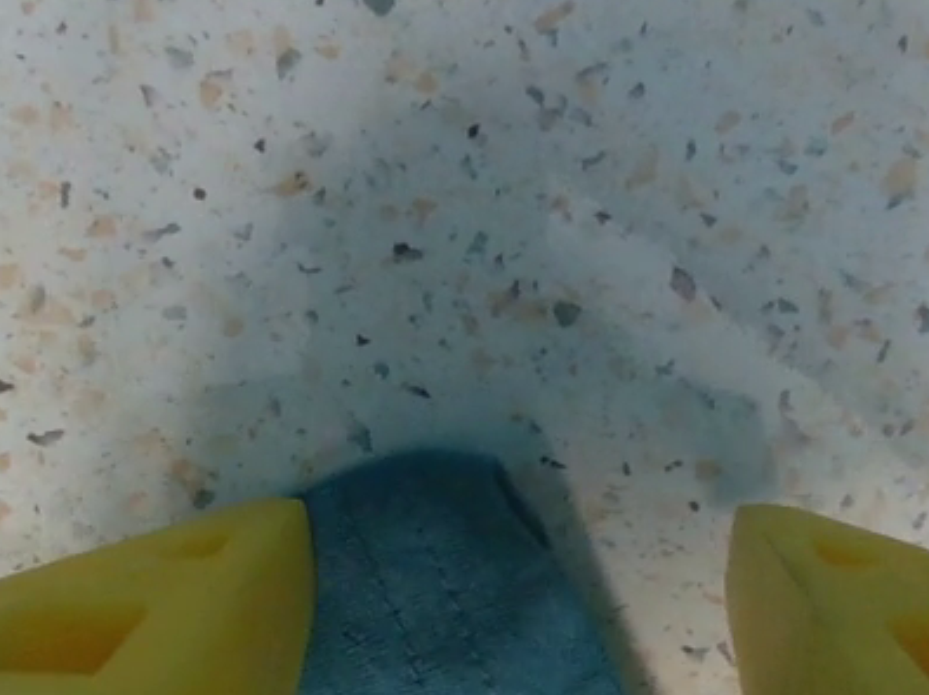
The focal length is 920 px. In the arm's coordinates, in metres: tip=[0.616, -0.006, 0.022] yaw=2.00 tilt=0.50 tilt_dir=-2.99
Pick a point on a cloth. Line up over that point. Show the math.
Cloth: at (456, 663)
Spot straight below the gripper: (515, 540)
Gap right in the picture ≈ -0.006 m
Gap up in the picture ≈ -0.013 m
Picture right, in the arm's axes = (cos(yaw), sin(yaw)) = (cos(2.00), sin(2.00)) = (-0.416, 0.909)
Picture up, in the arm's axes = (-sin(yaw), cos(yaw)) = (-0.909, -0.416)
Move = gap right × picture right + gap up × picture up = -0.006 × (-0.416, 0.909) + (-0.013) × (-0.909, -0.416) = (0.014, 0.000) m
Target = tip + move = (0.616, -0.006) + (0.014, 0.000) = (0.630, -0.006) m
Length of the move = √(0.014² + 0.000²) = 0.014 m
Lined up before the move (within 0.02 m)? 0.014 < 0.02, so yes
